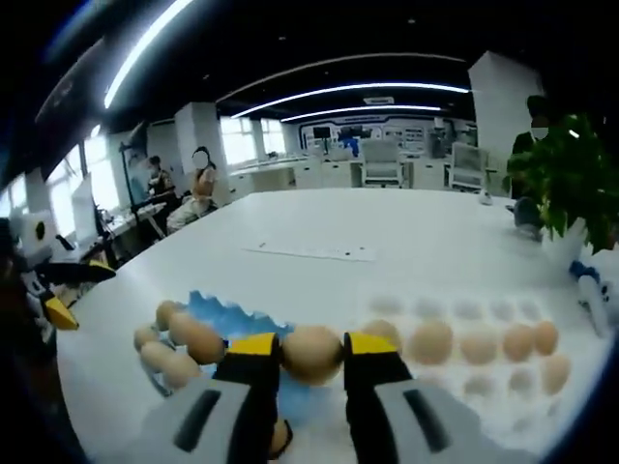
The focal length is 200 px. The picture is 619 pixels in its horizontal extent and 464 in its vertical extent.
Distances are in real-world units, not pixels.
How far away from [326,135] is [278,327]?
18.806 ft

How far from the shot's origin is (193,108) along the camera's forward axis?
308.8cm

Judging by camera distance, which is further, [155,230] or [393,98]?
[393,98]

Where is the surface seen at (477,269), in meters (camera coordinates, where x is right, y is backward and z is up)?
(0.295, -0.272, -0.053)

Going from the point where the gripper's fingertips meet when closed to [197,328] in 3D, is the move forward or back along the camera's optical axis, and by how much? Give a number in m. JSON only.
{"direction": "forward", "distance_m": 0.049}

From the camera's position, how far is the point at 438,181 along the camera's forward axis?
1977mm

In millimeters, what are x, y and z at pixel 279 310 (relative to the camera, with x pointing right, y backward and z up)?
(-47, -271, -100)

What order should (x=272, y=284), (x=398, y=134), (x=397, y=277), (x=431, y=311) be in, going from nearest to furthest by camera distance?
(x=431, y=311) < (x=397, y=277) < (x=272, y=284) < (x=398, y=134)

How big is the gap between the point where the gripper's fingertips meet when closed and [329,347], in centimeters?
2.8

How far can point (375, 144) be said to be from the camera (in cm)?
209.2

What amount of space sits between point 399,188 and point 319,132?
12.293 feet

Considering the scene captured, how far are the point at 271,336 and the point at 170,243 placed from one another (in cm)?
67.8

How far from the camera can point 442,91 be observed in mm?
3634

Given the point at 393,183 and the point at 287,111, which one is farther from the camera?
the point at 287,111

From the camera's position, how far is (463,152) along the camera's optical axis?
179.9 centimetres

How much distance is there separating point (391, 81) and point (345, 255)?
16.381 ft

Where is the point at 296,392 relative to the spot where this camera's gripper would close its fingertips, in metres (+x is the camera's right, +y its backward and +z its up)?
(-0.025, -0.007, -0.074)

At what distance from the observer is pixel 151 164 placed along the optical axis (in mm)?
1880

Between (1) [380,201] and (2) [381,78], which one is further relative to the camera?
(2) [381,78]

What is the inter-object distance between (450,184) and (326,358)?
2551mm

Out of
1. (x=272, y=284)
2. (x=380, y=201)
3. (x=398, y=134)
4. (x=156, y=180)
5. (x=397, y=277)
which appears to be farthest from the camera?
(x=398, y=134)

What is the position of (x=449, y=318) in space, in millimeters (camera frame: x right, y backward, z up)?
(163, -189, -94)

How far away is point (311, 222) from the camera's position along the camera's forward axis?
569 mm

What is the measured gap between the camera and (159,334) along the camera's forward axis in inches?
7.18

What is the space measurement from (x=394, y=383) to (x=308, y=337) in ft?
0.191

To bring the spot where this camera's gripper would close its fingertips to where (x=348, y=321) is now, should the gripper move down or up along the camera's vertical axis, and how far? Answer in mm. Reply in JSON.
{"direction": "down", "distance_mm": 48}

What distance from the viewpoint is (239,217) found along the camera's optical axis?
72.6 centimetres
